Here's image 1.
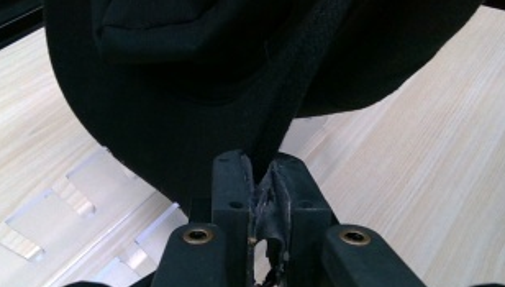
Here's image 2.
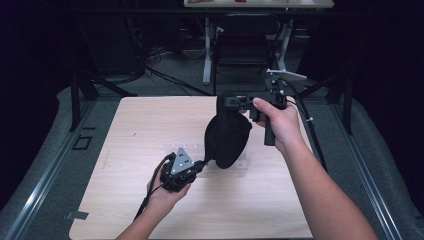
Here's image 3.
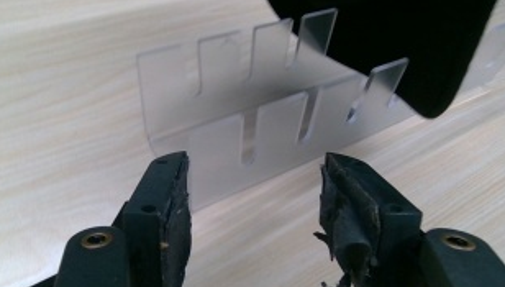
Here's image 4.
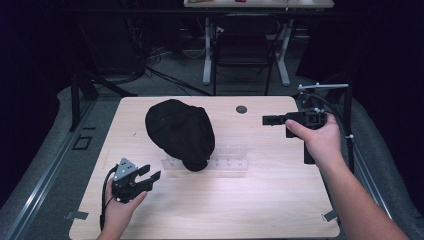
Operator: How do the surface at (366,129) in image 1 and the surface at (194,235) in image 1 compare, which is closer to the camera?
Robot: The surface at (194,235) in image 1.
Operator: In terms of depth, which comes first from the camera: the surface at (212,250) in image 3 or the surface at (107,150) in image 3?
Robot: The surface at (212,250) in image 3.
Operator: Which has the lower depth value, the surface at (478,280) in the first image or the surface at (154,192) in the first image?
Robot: The surface at (478,280) in the first image.
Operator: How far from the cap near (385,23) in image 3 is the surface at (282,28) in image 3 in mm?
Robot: ~62 mm.
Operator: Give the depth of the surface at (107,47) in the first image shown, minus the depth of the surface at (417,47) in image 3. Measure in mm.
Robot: -46 mm.
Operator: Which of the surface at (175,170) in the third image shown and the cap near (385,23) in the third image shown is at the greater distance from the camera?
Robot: The cap near (385,23) in the third image shown.
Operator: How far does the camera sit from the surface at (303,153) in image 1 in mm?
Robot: ~289 mm.
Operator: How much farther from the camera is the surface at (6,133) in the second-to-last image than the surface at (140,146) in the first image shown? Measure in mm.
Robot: 41 mm.
